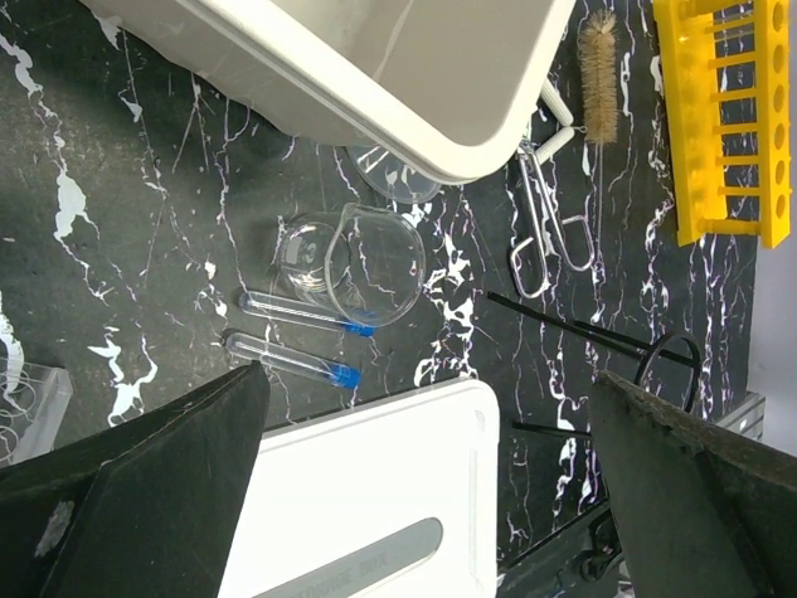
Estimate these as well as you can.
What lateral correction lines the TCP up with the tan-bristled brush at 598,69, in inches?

Right by 5.2 inches.

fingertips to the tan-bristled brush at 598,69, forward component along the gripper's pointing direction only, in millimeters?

327 millimeters.

